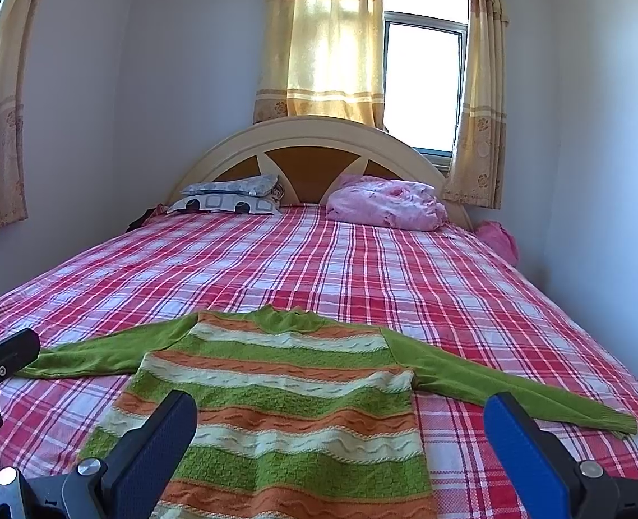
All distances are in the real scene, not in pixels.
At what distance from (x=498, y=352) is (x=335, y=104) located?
1.72 meters

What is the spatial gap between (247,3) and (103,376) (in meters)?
2.25

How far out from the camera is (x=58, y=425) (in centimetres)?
29.7

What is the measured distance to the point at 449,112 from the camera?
74.31 inches

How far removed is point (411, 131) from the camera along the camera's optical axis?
1.94 metres

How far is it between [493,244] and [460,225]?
28.1 cm

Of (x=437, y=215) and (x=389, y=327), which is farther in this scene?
(x=437, y=215)

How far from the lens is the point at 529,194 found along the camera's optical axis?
6.109 ft

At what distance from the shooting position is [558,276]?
1765mm

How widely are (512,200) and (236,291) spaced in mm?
1846

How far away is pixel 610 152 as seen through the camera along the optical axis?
1222 mm

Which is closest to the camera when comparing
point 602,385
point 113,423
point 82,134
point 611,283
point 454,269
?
point 113,423

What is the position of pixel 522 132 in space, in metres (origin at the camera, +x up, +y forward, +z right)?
(0.823, 1.765, 1.246)

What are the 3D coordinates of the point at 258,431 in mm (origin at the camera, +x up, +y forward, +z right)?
(-182, 332, -67)

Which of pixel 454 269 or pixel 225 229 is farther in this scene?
pixel 225 229

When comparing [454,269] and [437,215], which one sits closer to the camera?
[454,269]

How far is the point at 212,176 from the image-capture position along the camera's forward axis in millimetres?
2003

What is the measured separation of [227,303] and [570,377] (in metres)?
0.67

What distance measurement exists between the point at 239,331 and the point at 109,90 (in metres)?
2.21

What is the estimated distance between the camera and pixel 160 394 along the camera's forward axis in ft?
1.25

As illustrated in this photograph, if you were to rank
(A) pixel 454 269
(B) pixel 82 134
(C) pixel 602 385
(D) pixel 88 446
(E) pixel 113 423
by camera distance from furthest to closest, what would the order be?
1. (B) pixel 82 134
2. (A) pixel 454 269
3. (C) pixel 602 385
4. (E) pixel 113 423
5. (D) pixel 88 446

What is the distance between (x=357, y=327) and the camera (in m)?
0.59

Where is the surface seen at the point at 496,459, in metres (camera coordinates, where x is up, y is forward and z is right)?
(-0.220, 0.297, 0.197)
